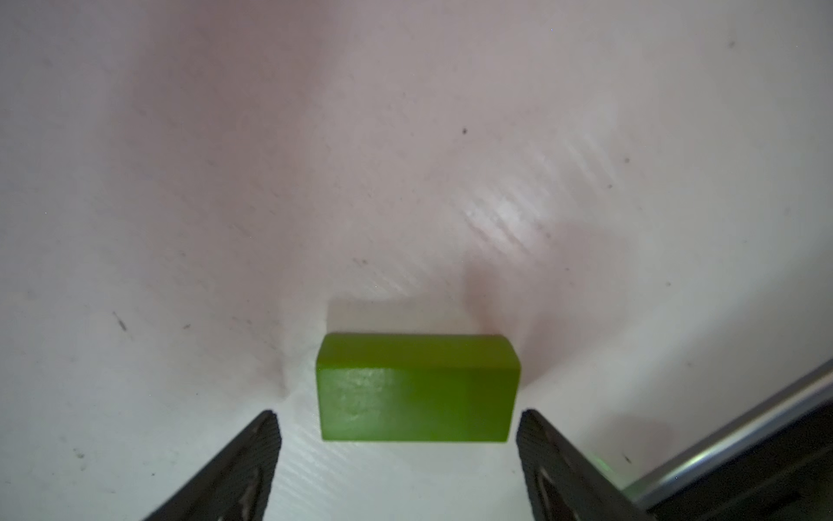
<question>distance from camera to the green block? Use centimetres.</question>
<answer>approx. 8.7cm</answer>
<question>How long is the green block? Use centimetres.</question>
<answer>approx. 6.0cm</answer>
